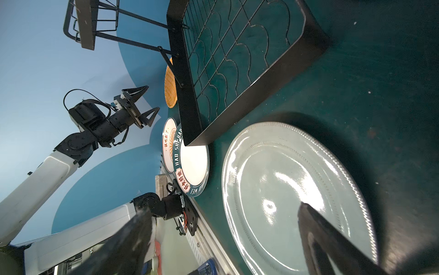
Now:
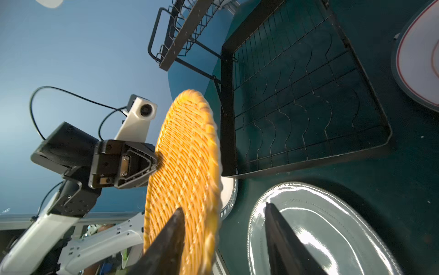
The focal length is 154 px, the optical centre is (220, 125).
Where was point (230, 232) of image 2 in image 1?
[213, 199]
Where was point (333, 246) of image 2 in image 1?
[293, 176]
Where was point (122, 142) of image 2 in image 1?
moved
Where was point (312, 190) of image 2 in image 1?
[265, 127]
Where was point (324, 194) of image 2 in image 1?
[275, 127]
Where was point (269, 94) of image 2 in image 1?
[215, 46]
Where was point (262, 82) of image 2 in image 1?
[208, 37]
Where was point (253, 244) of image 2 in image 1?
[229, 203]
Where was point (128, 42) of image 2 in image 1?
[65, 42]
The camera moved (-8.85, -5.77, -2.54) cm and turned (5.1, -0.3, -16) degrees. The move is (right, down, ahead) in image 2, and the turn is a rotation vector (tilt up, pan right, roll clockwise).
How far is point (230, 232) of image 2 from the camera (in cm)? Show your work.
Match in image 1: (213, 199)
Lens distortion: small, but non-square pixels can throw off triangulation
Depth by eye ≈ 38.3 cm
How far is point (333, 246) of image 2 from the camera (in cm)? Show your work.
Match in image 1: (293, 176)
Lens distortion: small, but non-square pixels can throw off triangulation
Depth by eye ≈ 22.0 cm
